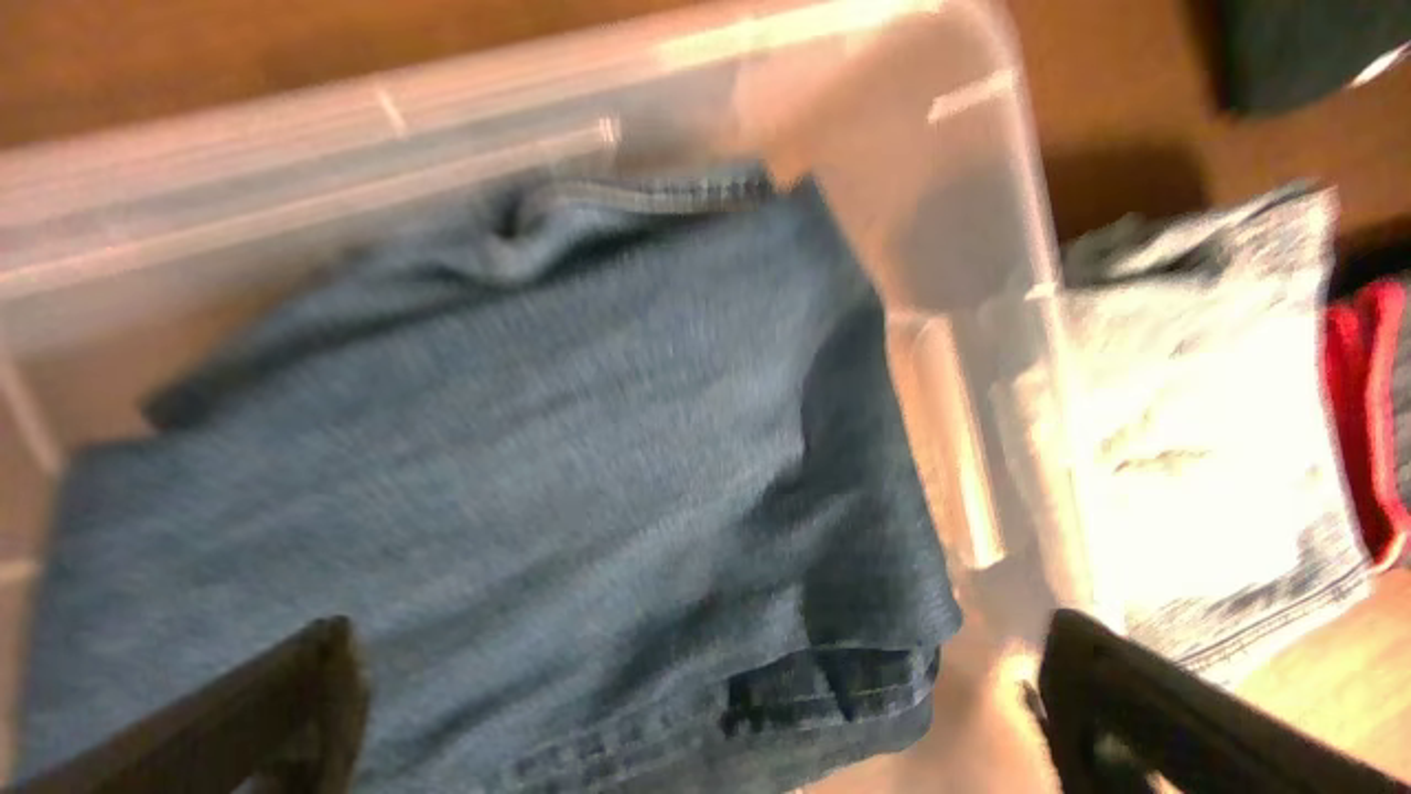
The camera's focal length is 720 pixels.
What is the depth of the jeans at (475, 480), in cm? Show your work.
Physical span ~ 25.1 cm
Edges: (67, 480), (916, 480)
Apparent span = 916 - 67 = 849 px
Depth = focal length * physical span / apparent span = 720 * 25.1 / 849 = 21.3 cm
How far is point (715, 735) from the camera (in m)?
0.259
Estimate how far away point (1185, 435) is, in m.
0.349
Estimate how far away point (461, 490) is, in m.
0.217
